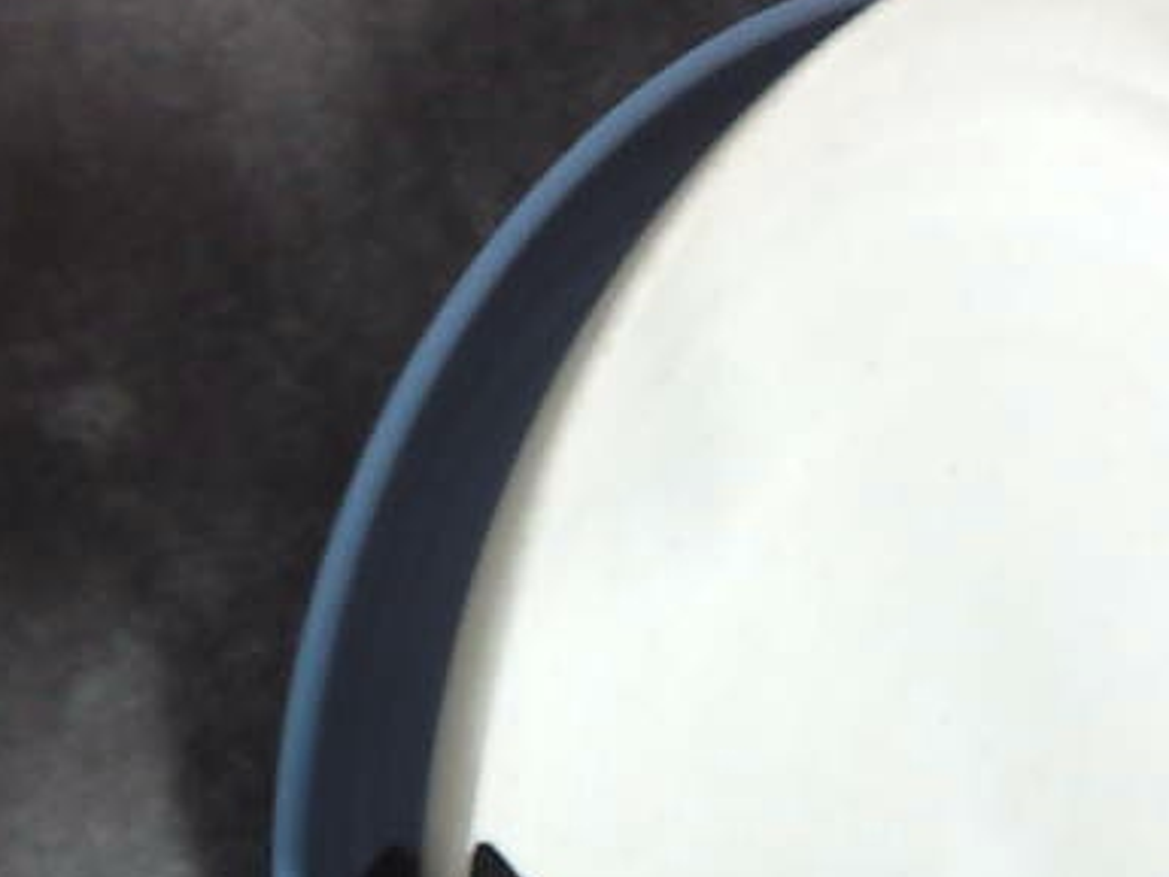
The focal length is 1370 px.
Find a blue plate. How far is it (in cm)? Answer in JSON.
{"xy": [365, 650], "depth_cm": 16.2}
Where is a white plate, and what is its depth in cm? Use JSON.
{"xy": [939, 650], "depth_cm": 16.7}
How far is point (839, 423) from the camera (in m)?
0.150
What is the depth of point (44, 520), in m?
0.150
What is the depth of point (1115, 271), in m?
0.172
